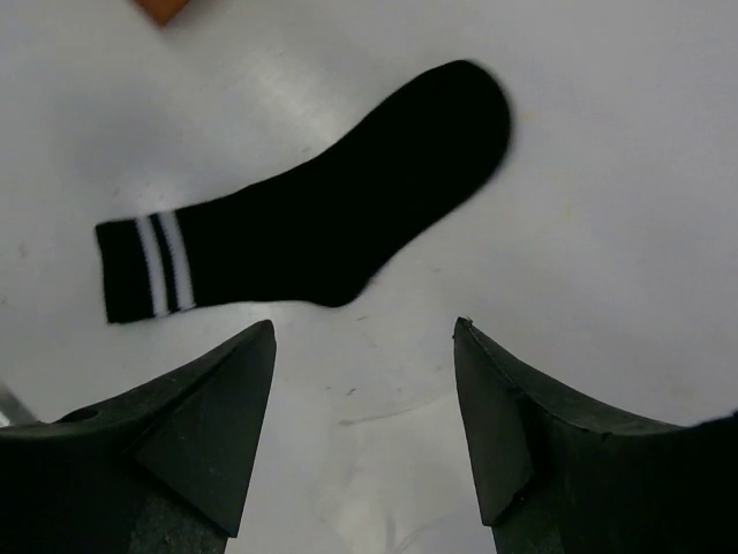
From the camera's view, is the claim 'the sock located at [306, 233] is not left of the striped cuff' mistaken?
no
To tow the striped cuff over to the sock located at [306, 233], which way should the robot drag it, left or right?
right
